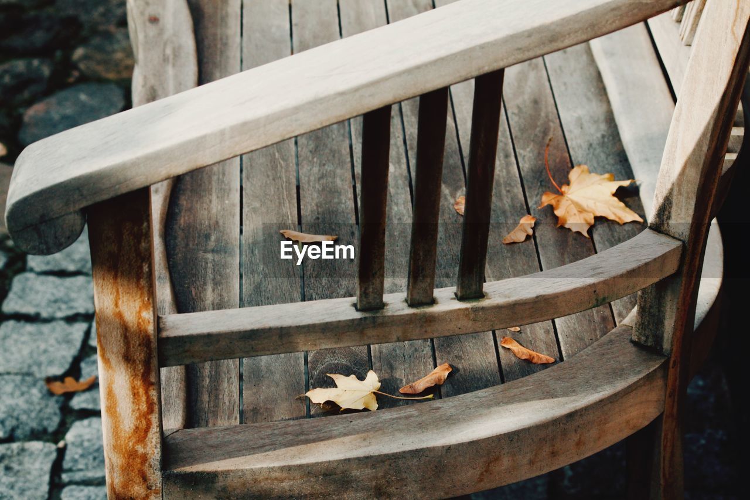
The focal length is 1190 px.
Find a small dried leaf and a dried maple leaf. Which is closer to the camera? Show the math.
Small dried leaf: at (348, 392), depth ≈ 105.9 cm
Dried maple leaf: at (586, 199), depth ≈ 121.3 cm
Depths: 105.9 < 121.3
Closer: small dried leaf
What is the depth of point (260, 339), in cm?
92.5
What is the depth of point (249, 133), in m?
0.820
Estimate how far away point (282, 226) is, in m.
1.216
